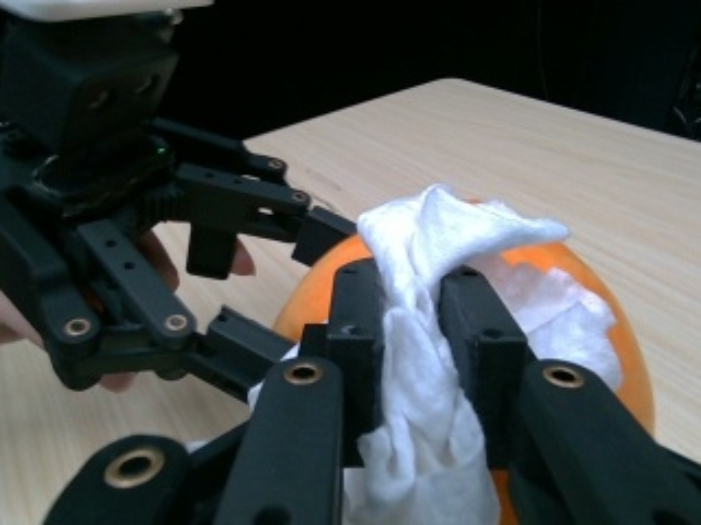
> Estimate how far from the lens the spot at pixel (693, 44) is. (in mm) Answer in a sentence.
Seen from the camera, the spot at pixel (693, 44) lies at a depth of 1351 millimeters.
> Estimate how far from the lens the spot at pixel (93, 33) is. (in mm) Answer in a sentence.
Seen from the camera, the spot at pixel (93, 33) lies at a depth of 144 millimeters.
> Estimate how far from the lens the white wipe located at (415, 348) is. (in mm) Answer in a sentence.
Seen from the camera, the white wipe located at (415, 348) lies at a depth of 83 millimeters.
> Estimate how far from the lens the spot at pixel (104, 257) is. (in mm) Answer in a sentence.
Seen from the camera, the spot at pixel (104, 257) lies at a depth of 135 millimeters.
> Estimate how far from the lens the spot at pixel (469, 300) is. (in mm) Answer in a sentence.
Seen from the camera, the spot at pixel (469, 300) lies at a depth of 84 millimeters.
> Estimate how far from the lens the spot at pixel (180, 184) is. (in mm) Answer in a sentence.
Seen from the camera, the spot at pixel (180, 184) lies at a depth of 173 millimeters.
